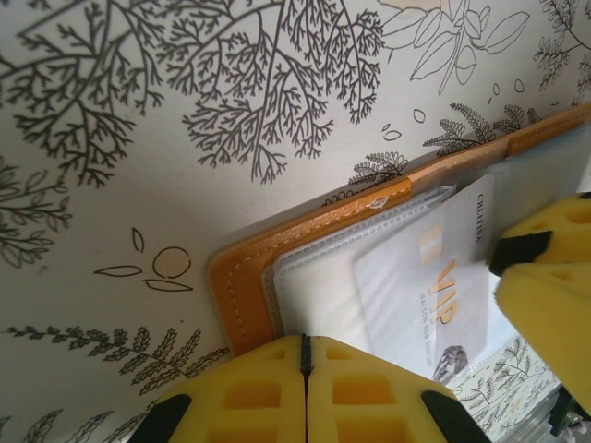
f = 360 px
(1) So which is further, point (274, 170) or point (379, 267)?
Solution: Point (379, 267)
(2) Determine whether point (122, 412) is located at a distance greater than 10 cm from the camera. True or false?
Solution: False
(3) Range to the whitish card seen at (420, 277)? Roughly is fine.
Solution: 11 cm
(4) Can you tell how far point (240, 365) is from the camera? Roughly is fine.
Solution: 7 cm
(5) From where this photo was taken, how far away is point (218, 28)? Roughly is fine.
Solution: 6 cm
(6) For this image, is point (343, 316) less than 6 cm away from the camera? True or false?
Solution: False
